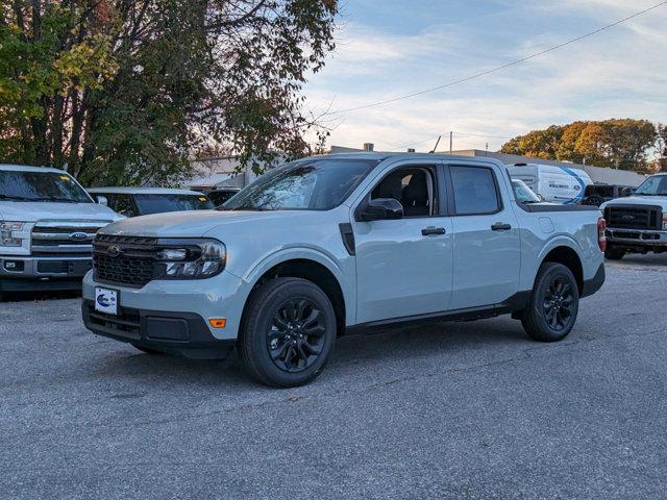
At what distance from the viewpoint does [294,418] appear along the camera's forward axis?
4602mm

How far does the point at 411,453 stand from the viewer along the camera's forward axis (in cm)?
404

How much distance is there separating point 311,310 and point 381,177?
1369 millimetres

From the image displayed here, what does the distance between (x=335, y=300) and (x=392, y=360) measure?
3.42 ft

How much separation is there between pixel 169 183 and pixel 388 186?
1165 cm

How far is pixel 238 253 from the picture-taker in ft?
16.3

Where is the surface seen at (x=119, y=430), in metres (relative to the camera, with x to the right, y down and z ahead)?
(-1.29, 1.09, 4.30)

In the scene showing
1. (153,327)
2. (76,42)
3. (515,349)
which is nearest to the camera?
(153,327)

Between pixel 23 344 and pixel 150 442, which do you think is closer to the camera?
pixel 150 442

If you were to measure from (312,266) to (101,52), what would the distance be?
9.14 meters

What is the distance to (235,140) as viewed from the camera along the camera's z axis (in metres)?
17.1

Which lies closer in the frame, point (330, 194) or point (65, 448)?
point (65, 448)

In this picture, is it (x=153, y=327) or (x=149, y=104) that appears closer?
(x=153, y=327)

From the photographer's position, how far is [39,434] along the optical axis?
165 inches

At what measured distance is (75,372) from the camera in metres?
5.71

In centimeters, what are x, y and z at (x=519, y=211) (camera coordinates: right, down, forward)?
(182, -37, 699)

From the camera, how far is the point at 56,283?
9.69m

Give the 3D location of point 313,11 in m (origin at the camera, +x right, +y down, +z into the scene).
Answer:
(-0.48, -5.64, 16.94)

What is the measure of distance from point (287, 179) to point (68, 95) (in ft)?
38.2

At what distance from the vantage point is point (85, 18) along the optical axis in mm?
14719

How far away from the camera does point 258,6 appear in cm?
1703

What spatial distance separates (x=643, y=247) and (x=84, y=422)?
47.6 ft

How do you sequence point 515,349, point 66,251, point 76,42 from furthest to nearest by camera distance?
1. point 76,42
2. point 66,251
3. point 515,349
